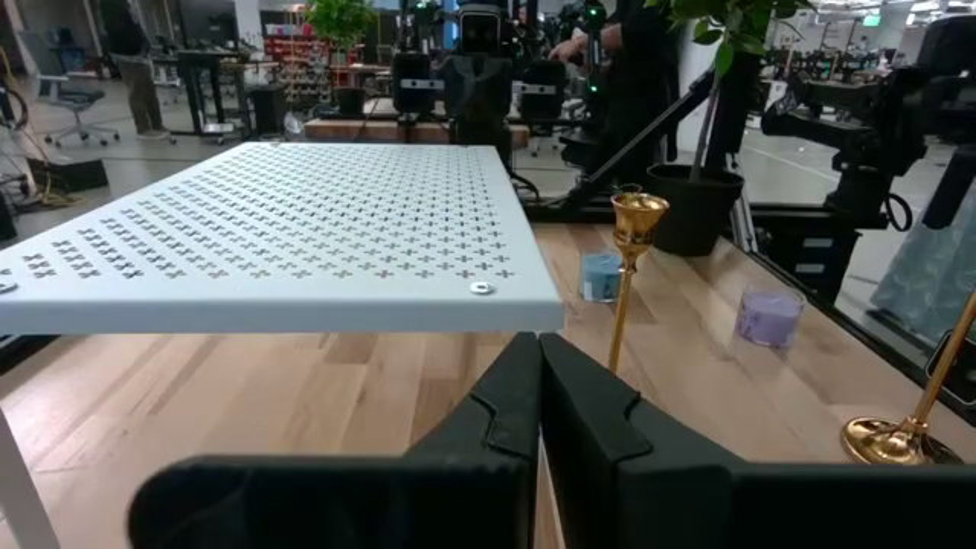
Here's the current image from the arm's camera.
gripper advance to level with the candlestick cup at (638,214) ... 181 mm
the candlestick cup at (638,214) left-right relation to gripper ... Right
